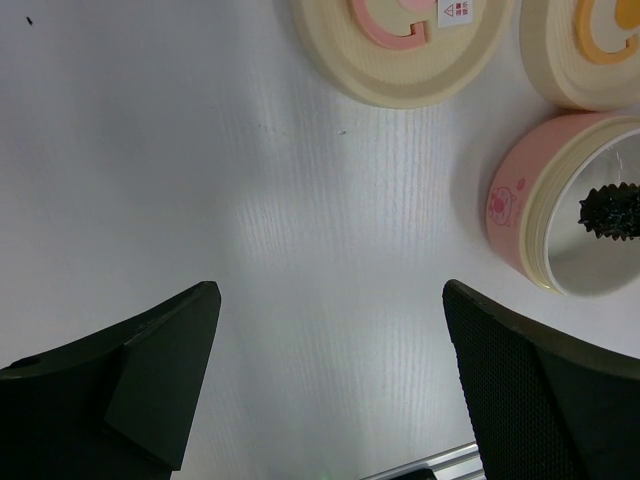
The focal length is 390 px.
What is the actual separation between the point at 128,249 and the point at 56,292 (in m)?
0.046

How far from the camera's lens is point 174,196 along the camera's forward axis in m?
0.209

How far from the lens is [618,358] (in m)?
0.077

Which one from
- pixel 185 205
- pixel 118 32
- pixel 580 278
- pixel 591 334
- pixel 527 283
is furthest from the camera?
pixel 591 334

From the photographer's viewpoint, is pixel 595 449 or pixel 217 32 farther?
pixel 217 32

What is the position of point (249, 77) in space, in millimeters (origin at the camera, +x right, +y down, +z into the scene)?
(-38, -82, 196)

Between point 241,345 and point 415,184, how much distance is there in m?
0.153

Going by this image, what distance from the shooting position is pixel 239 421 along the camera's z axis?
0.924 ft

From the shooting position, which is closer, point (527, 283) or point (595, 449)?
point (595, 449)

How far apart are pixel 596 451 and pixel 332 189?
0.184m

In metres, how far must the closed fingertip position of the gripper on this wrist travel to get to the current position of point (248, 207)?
0.093

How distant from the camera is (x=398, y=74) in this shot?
20.3cm

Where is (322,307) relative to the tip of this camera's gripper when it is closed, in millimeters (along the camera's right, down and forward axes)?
(-3, 26, 113)

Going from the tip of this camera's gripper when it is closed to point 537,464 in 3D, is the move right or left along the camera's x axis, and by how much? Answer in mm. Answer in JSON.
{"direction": "right", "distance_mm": 44}

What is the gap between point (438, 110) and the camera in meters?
0.230

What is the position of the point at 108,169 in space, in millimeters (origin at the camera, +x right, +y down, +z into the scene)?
(-109, -36, 195)

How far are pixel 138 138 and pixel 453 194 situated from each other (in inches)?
7.43

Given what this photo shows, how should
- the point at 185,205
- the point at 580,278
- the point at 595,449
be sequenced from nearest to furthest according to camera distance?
the point at 595,449 → the point at 185,205 → the point at 580,278

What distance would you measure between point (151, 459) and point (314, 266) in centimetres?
16.1

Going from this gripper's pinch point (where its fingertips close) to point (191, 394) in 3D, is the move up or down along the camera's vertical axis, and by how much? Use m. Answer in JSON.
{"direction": "down", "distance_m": 0.029}

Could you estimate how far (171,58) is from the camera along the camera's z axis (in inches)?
7.23

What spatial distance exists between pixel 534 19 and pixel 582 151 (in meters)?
0.079

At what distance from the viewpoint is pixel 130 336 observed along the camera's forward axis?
0.091m

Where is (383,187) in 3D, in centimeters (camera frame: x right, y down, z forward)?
(3.6, -3.3, 24.0)

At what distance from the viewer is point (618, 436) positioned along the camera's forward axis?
5.9 cm

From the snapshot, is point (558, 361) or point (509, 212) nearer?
point (558, 361)

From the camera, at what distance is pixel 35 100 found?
0.176m
